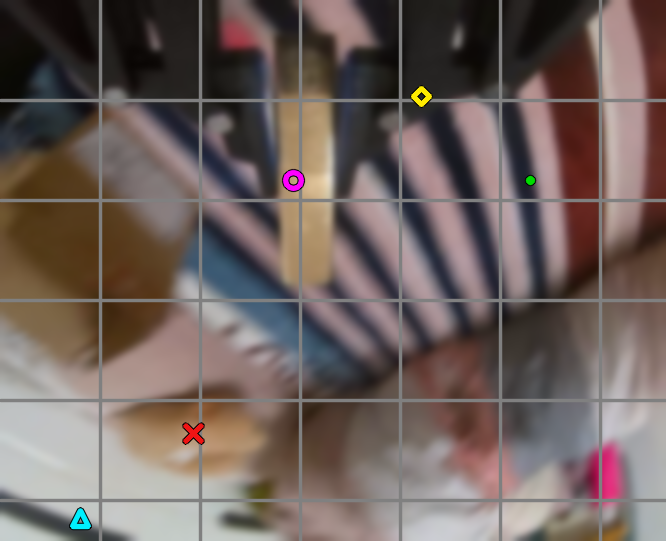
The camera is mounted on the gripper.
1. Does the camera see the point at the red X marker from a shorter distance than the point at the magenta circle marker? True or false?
false
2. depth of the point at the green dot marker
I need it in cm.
34
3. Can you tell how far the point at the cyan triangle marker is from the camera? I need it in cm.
46
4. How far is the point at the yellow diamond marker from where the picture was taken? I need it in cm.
7
